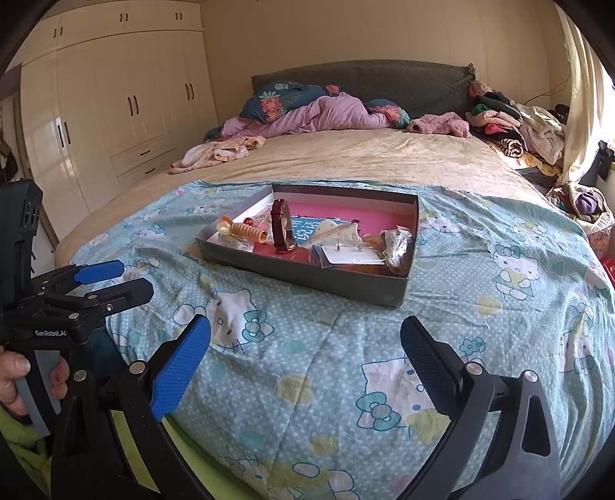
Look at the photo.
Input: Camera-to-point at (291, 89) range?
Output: Roughly 1.36m.
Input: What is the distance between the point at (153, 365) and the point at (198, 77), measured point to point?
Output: It comes to 3.22m.
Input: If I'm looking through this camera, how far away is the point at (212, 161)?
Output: I'd say 1.03m.
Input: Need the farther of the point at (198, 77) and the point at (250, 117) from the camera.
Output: Looks like the point at (198, 77).
